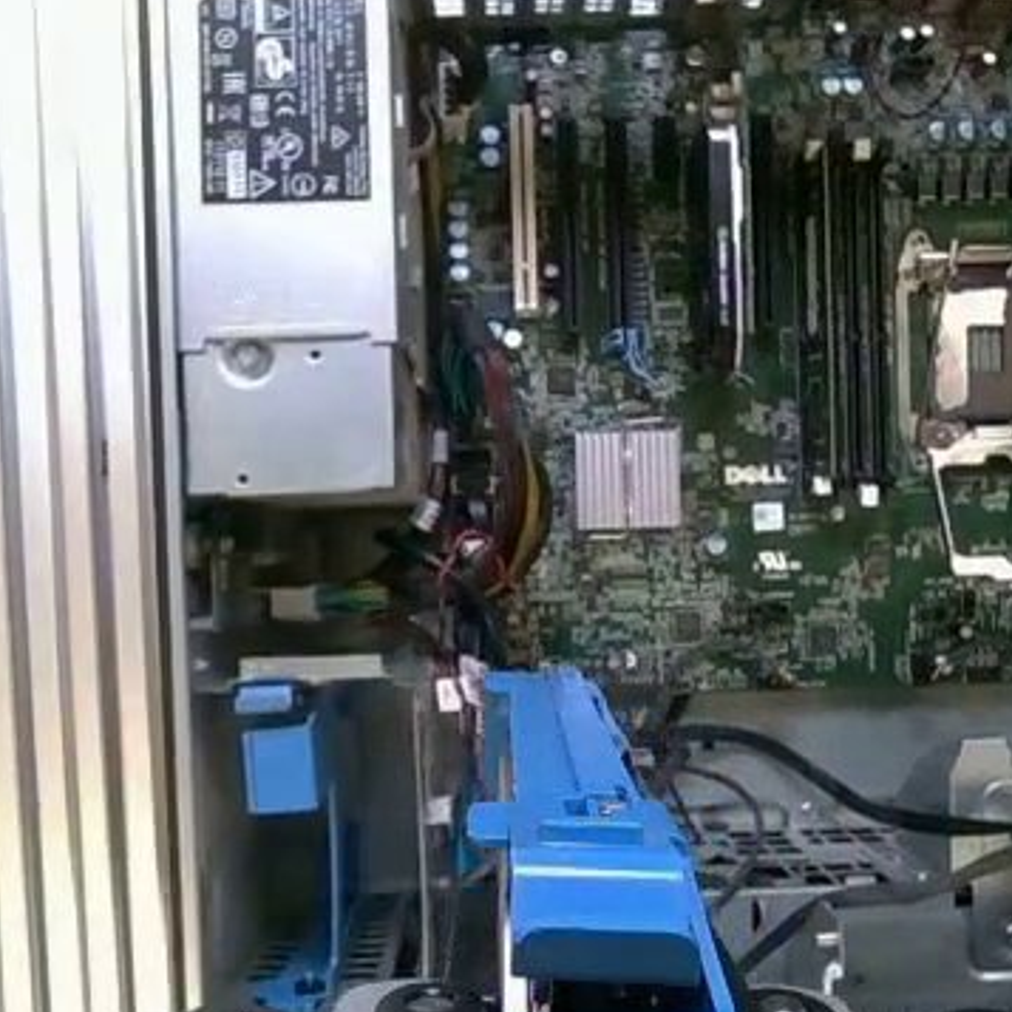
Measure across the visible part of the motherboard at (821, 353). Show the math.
Real span ≈ 29.7 cm
Edges: (806, 13), (836, 684)
Apparent span = √((836 − 806)² + (684 − 13)²) = 672 px
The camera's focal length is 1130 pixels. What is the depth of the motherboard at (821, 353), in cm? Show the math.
Distance = focal length × real span / apparent span = 1130 × 29.7 / 672 = 49.9 cm
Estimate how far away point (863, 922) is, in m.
0.415
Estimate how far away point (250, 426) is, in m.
0.348
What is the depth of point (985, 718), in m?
0.517
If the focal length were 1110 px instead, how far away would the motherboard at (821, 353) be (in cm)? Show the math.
Distance = focal length × real span / apparent span = 1110 × 29.7 / 672 = 49.1 cm
